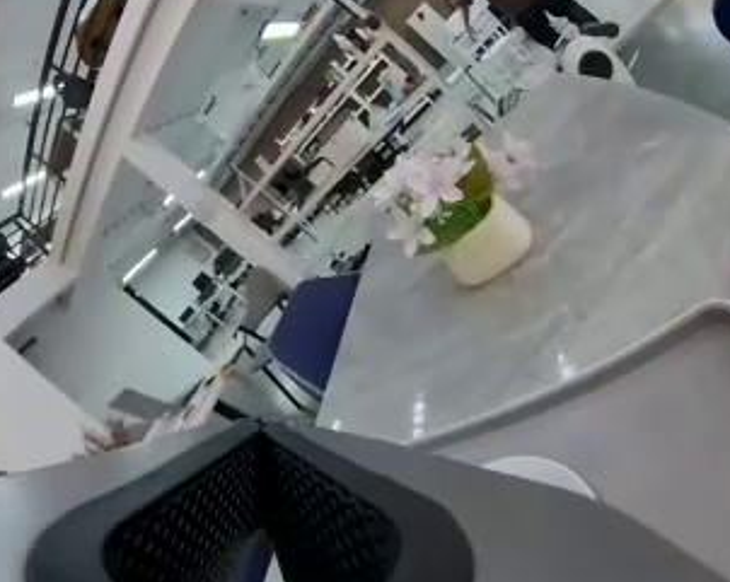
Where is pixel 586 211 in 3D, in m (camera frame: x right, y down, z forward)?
(0.286, -0.094, 0.454)

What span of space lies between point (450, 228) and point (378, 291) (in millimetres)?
338

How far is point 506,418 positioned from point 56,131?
4.63 metres

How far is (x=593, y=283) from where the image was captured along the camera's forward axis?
381mm

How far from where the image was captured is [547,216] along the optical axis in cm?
51.4

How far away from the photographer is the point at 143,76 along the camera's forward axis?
2.22m

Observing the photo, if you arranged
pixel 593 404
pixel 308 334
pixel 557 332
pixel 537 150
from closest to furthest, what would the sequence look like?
pixel 593 404 → pixel 557 332 → pixel 537 150 → pixel 308 334

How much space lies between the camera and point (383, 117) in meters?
2.49

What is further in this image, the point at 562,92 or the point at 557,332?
the point at 562,92

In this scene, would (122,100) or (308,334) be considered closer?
(308,334)

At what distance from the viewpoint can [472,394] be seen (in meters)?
0.42

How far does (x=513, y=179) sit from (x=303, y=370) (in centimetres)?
54.1

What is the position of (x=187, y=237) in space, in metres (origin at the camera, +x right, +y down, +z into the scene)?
(-2.424, -0.716, 4.608)

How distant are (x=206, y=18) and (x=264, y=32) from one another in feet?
4.55

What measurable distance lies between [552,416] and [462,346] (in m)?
0.18

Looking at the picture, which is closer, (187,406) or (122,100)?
(187,406)

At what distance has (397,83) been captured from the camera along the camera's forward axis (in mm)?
2456

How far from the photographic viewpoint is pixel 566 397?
307mm

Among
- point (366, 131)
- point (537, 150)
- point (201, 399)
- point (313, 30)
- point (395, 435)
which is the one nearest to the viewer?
point (395, 435)

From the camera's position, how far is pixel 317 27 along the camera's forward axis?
2109 millimetres

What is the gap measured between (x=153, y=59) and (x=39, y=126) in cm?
226.5

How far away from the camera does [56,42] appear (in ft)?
7.15

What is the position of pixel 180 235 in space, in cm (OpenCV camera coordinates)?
(-251.3, -74.6, 455.5)
